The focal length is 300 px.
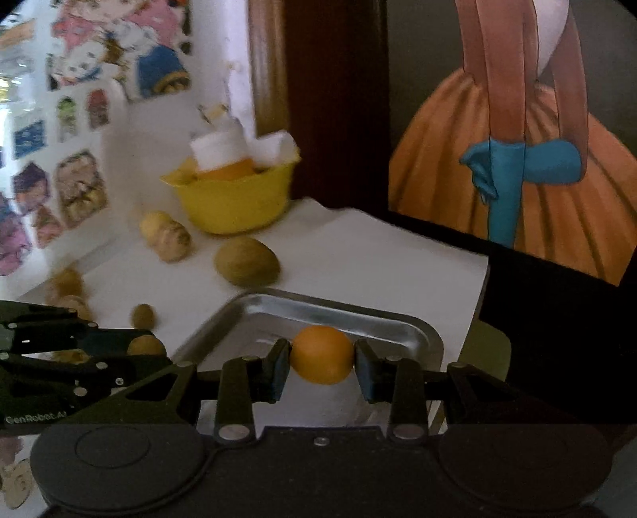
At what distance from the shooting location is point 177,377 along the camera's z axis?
0.08 metres

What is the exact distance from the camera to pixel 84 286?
33.8cm

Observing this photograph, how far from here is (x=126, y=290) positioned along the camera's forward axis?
332 mm

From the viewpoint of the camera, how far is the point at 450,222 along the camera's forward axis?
60.9 cm

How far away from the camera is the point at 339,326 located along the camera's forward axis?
25.9 cm

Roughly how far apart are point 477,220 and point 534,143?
21.1cm

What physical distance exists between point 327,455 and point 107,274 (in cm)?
45.0

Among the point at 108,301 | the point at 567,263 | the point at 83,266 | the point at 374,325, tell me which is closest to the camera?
the point at 374,325

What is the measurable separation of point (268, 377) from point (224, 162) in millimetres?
362

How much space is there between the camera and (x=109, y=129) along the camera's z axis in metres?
0.32

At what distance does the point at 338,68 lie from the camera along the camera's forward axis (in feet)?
1.69

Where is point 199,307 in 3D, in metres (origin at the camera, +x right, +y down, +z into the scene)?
(-0.133, 0.035, 0.303)

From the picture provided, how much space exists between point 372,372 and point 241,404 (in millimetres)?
53

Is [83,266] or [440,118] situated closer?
[83,266]

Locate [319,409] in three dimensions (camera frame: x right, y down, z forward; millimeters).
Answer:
(-2, 95, 198)

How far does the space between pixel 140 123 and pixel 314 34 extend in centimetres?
34.9

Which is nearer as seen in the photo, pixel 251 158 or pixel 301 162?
pixel 251 158

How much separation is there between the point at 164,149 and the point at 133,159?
0.06 metres

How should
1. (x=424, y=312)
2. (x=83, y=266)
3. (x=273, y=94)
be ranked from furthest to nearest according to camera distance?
(x=273, y=94), (x=83, y=266), (x=424, y=312)

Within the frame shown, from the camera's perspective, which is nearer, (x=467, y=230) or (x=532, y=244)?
(x=532, y=244)

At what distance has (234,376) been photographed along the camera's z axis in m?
0.09

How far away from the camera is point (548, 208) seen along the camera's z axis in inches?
17.76

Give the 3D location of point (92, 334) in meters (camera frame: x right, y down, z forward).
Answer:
(-0.154, 0.039, 0.153)
